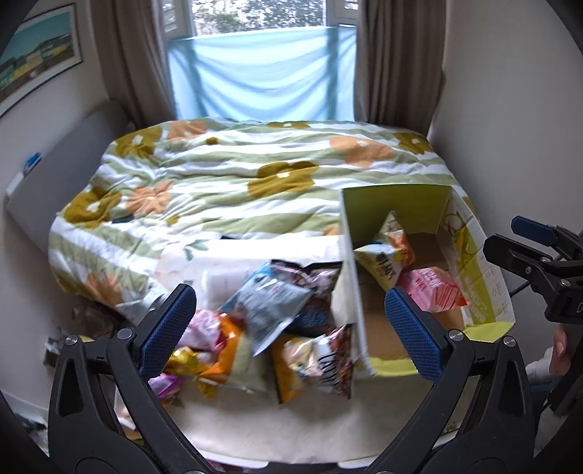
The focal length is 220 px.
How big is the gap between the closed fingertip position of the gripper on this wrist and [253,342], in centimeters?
19.0

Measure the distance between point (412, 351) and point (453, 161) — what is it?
1.35 metres

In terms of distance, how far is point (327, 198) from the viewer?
79.0 cm

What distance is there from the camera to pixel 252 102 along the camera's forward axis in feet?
4.53

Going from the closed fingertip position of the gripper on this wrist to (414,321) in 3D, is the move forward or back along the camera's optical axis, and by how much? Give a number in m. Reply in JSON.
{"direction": "back", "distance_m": 0.053}

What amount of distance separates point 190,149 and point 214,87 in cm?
61.3

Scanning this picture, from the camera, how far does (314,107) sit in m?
1.40

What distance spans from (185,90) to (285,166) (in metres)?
1.08

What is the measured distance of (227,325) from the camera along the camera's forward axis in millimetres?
299

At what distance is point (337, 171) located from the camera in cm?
90.0

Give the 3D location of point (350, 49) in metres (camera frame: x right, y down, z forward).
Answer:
(0.374, -1.107, 1.076)

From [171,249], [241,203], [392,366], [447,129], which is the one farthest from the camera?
[447,129]

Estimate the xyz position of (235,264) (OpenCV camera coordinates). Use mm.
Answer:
(-113, 81, 438)

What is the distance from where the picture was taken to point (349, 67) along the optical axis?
1.17m

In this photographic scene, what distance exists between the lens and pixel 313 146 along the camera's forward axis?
982 millimetres

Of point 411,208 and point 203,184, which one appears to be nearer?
point 411,208

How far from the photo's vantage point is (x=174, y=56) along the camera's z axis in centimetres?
105.6

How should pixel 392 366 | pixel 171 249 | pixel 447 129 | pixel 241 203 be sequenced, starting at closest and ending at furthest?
pixel 392 366 → pixel 171 249 → pixel 241 203 → pixel 447 129

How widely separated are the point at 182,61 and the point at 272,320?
1.64 meters

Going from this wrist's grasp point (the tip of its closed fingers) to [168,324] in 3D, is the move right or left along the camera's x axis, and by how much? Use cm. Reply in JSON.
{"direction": "left", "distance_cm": 5.2}

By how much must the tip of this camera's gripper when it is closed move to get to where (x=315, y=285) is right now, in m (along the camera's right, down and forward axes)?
(0.034, 0.055, 0.185)

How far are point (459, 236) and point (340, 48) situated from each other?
1.35 m

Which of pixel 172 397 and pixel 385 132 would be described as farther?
pixel 385 132

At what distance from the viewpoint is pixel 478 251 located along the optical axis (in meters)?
0.29

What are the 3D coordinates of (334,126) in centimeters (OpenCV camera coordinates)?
(24.3, -55.3, 118.0)

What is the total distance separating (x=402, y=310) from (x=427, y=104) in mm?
1540

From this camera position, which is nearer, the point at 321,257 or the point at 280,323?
the point at 280,323
